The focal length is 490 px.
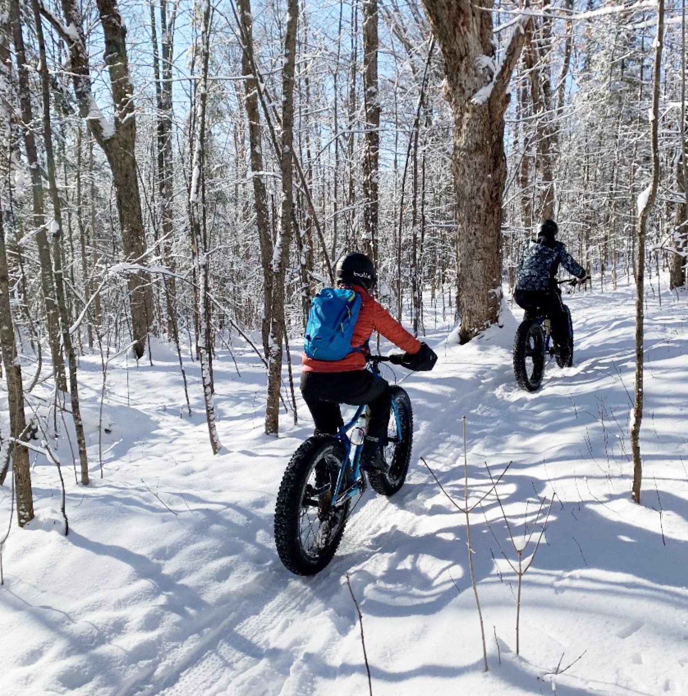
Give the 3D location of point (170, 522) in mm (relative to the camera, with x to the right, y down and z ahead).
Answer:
(-1271, 1281, 3613)

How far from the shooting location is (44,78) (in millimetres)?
4055

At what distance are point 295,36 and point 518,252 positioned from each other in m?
20.6

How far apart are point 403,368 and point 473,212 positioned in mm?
2807

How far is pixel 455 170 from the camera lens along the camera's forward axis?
26.9 ft

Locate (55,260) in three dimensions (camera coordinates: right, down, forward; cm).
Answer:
(-255, -78, 436)

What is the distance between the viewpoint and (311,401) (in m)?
3.53

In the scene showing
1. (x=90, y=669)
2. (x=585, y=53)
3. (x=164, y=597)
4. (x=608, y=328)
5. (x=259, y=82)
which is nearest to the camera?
(x=90, y=669)

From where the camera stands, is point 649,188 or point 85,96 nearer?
point 649,188

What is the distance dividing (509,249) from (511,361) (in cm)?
2058

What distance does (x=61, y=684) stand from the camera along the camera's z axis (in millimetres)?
2246

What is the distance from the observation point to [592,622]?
2277 millimetres

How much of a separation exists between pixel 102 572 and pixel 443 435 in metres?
3.51

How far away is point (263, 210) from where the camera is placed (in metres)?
8.98

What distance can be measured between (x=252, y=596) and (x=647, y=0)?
13.3 ft

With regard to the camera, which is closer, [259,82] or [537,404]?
[259,82]

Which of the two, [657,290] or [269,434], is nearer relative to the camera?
[269,434]

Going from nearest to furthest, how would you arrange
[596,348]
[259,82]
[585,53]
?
[259,82], [596,348], [585,53]

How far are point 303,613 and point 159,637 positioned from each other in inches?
30.4

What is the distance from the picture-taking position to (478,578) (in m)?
2.81

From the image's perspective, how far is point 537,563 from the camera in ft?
9.26

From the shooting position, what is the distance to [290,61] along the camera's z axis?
5.18 m

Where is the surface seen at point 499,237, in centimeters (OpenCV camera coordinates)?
(258, -184, 816)
